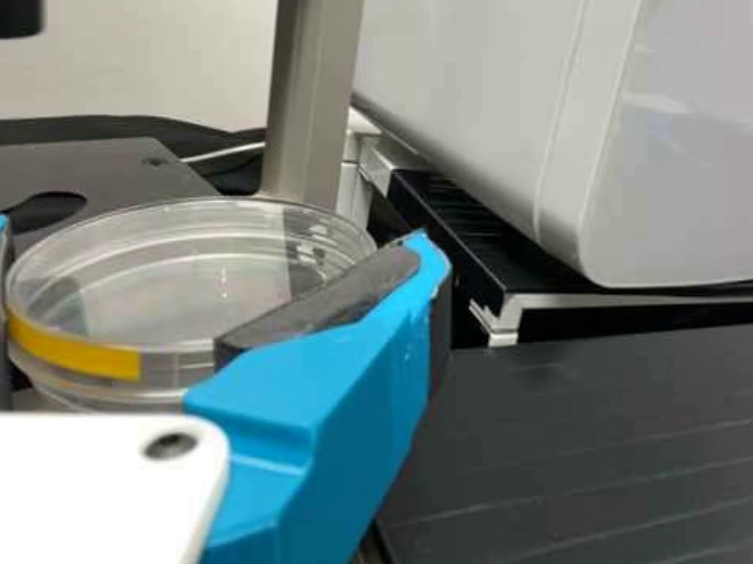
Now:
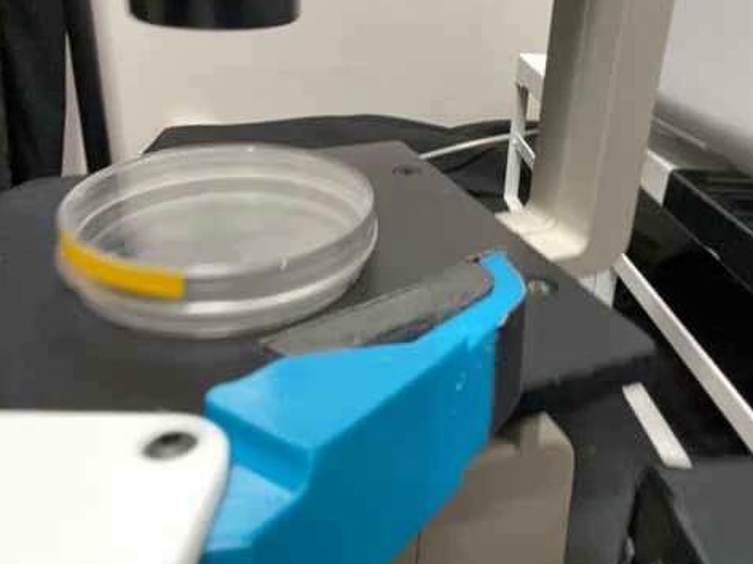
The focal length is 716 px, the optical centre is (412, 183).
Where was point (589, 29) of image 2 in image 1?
[294, 53]
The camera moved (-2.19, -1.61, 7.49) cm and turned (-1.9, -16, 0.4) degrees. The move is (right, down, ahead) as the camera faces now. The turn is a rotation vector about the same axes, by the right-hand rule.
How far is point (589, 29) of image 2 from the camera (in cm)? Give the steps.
Same point in image 1: (294, 53)
Lens distortion: small
With the camera's turn undone = (294, 53) rotated by (1.9, 16, -0.4) degrees = (494, 29)
Shift in x = 494 - 589 = -95 px
Pixels from centre = 494 - 412 = 82 px
Depth = (focal length · move right - pixels from centre · move ahead) / shift = (716 · (-2.19) - 82 · 7.49) / (-95) = (-1568.04 - 614.18) / (-95) = -2182.22 / (-95) = 23.0 cm
